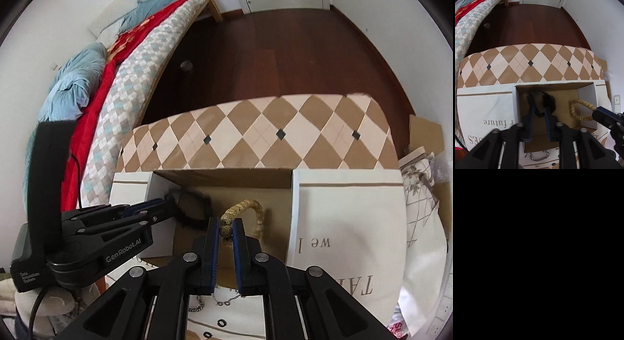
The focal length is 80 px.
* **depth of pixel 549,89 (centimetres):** 18.3
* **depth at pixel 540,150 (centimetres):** 10.4
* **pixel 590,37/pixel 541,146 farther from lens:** pixel 590,37
